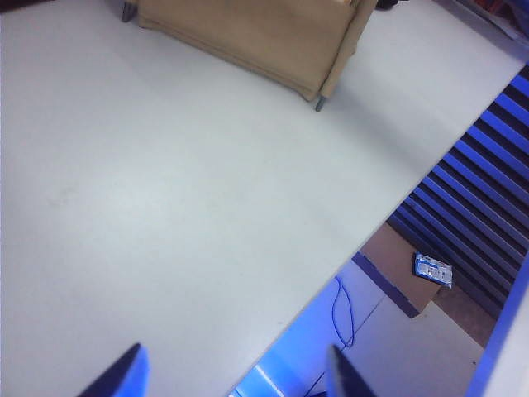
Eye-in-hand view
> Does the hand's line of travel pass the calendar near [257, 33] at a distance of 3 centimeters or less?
no
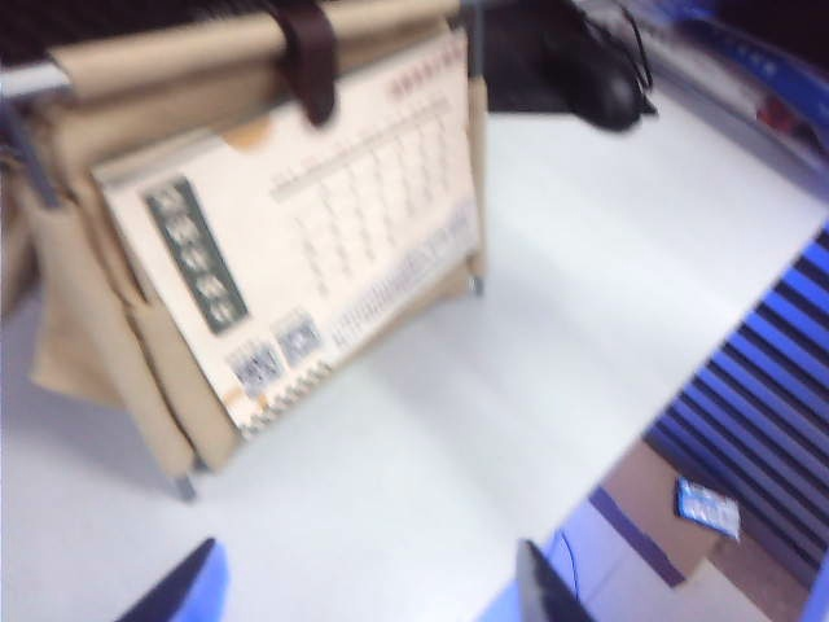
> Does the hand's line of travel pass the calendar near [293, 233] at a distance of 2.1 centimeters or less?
no
